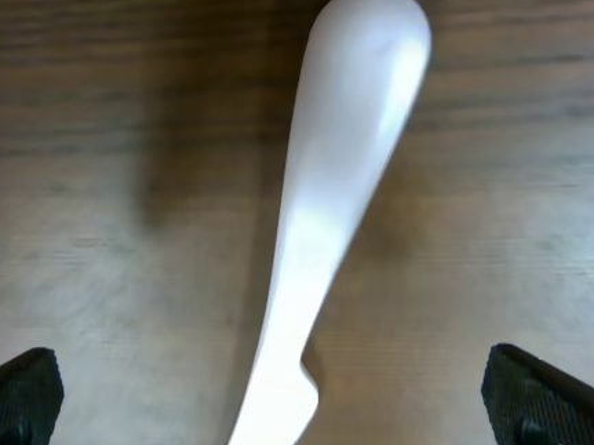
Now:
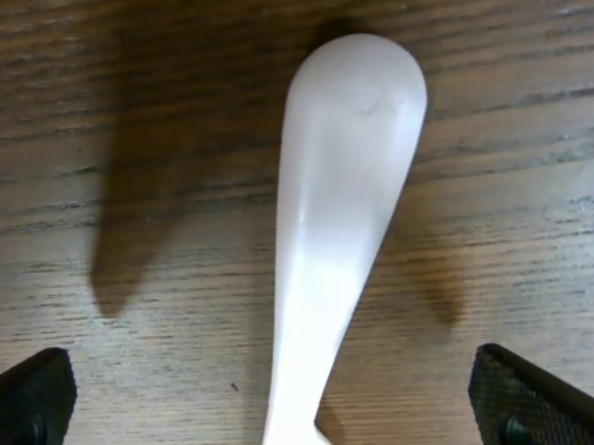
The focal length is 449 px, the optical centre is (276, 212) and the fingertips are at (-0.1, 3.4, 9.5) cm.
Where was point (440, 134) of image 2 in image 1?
[439, 87]
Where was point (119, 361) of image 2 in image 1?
[121, 289]
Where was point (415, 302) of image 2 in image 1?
[402, 247]
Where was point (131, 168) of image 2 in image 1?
[158, 97]
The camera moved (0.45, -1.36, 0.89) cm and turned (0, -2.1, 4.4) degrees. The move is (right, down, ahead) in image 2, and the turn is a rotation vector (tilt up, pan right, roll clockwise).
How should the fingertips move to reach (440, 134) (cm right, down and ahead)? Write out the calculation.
Match in image 1: (439, 87)
Lens distortion: small
With the camera's turn undone = (439, 87) rotated by (0, 2.1, -4.4) degrees = (448, 72)
Disparity in y = 72 - 134 = -62 px
Pixels from centre = 72 - 212 = -140 px
Depth = (focal length * move down - pixels from centre * move ahead) / disparity = (449 * (-1.36) - (-140) * 0.89) / (-62) = (-610.64 - (-124.6)) / (-62) = -486.04 / (-62) = 7.8 cm
Right of the camera = (x - centre x) * depth / focal length = (440 - 276) * 7.8 / 449 = 2.8 cm
Down from the camera = (y - centre y) * depth / focal length = (134 - 212) * 7.8 / 449 = -1.4 cm
Offset = (right, down, depth) - fingertips = (2.8, -1.4, 7.8) - (-0.1, 3.4, 9.5) = (2.9, -4.8, -1.7) cm
Is that point where the fingertips would close? no
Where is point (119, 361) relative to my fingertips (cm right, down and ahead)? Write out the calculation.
Match in image 1: (121, 289)
Lens distortion: small
With the camera's turn undone = (121, 289) rotated by (0, 2.1, -4.4) degrees = (145, 299)
Disparity in y = 299 - 361 = -62 px
Pixels from centre = 299 - 212 = 87 px
Depth = (focal length * move down - pixels from centre * move ahead) / disparity = (449 * (-1.36) - 87 * 0.89) / (-62) = (-610.64 - 77.43) / (-62) = -688.07 / (-62) = 11.1 cm
Right of the camera = (x - centre x) * depth / focal length = (119 - 276) * 11.1 / 449 = -3.9 cm
Down from the camera = (y - centre y) * depth / focal length = (361 - 212) * 11.1 / 449 = 3.7 cm
Offset = (right, down, depth) - fingertips = (-3.9, 3.7, 11.1) - (-0.1, 3.4, 9.5) = (-3.8, 0.3, 1.6) cm
Is that point where the fingertips would close? maybe
